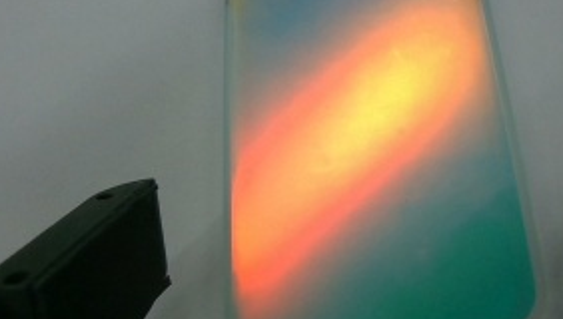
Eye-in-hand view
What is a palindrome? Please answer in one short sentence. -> A palindrome is a word or phrase that reads the same forwards and backwards.
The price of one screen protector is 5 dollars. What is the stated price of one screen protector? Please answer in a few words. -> 5 dollars
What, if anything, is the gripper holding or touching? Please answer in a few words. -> Nothing visible.
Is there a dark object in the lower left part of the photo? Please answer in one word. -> Yes
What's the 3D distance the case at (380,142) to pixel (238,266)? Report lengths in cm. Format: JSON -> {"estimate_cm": 5.2}
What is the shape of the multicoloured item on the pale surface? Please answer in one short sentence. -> It is roughly rectangular.
